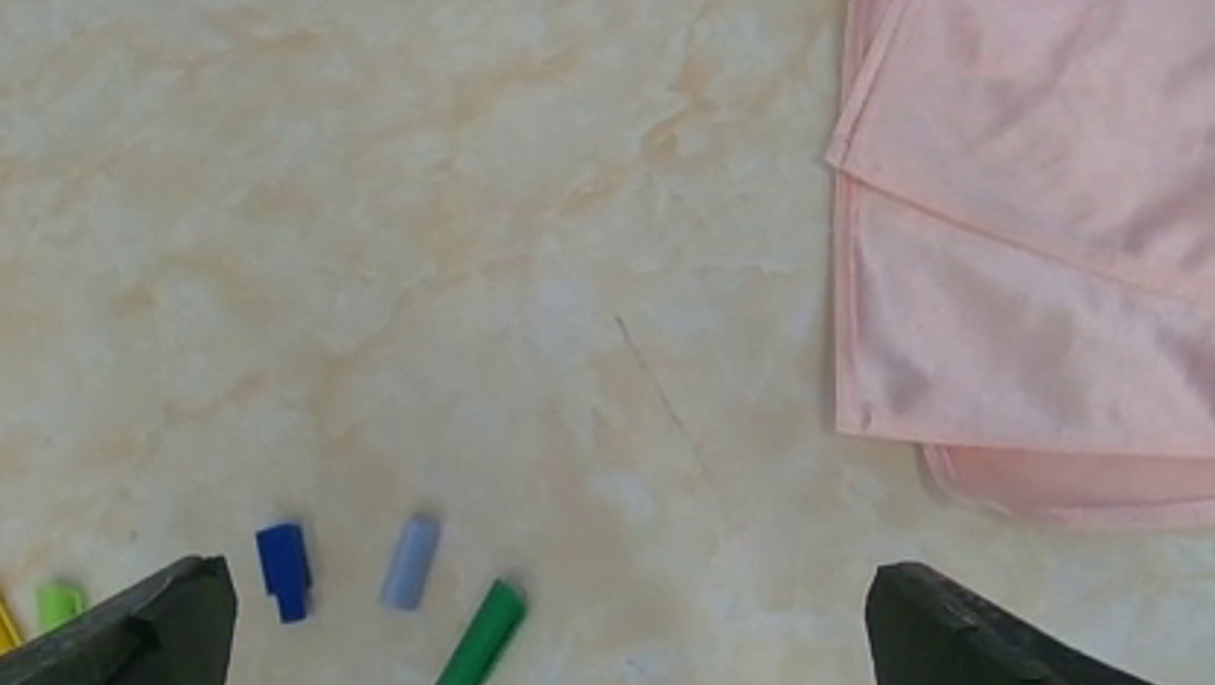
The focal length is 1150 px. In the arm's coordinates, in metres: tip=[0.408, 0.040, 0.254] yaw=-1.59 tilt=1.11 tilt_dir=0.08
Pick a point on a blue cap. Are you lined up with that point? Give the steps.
Blue cap: pixel (412, 564)
Where the gripper would land if lowered vertically: (692, 661)
Error right in the image ≈ -0.094 m
Error up in the image ≈ 0.032 m
Image right, in the arm's axes = (cos(yaw), sin(yaw)) = (cos(-1.59), sin(-1.59)) = (-0.019, -1.000)
Image up, in the arm's axes = (-sin(yaw), cos(yaw)) = (1.000, -0.019)
Move = error right * image right + error up * image up = -0.094 * (-0.019, -1.000) + 0.032 * (1.000, -0.019) = (0.034, 0.093) m
Goal = tip + move = (0.408, 0.040) + (0.034, 0.093) = (0.442, 0.133) m
Length of the move = sqrt(0.034^2 + 0.093^2) = 0.099 m
Lined up (within 0.02 m)? 0.099 >= 0.02, so no
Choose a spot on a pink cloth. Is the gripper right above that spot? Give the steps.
Pink cloth: pixel (1175, 150)
Where the gripper would land if lowered vertically: (692, 661)
Error right in the image ≈ 0.163 m
Error up in the image ≈ 0.164 m
Image right, in the arm's axes = (cos(yaw), sin(yaw)) = (cos(-1.59), sin(-1.59)) = (-0.019, -1.000)
Image up, in the arm's axes = (-sin(yaw), cos(yaw)) = (1.000, -0.019)
Move = error right * image right + error up * image up = 0.163 * (-0.019, -1.000) + 0.164 * (1.000, -0.019) = (0.161, -0.166) m
Goal = tip + move = (0.408, 0.040) + (0.161, -0.166) = (0.569, -0.126) m
Length of the move = sqrt(0.161^2 + (-0.166)^2) = 0.231 m
Lined up (within 0.02 m)? 0.231 >= 0.02, so no
